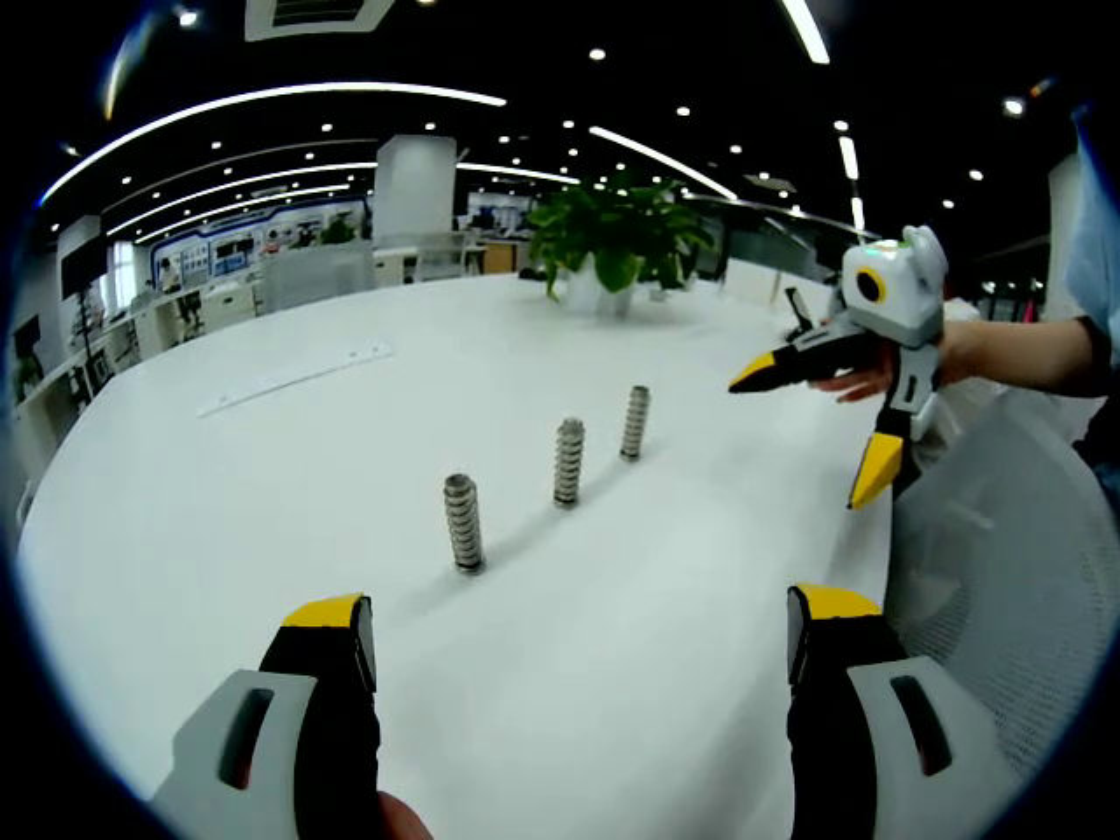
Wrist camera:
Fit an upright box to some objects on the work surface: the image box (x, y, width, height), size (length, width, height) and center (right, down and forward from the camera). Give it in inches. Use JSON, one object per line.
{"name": "metal spring", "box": [444, 474, 41, 100], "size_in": [0.6, 0.4, 2.3], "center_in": [-1.8, 2.1, 6.8]}

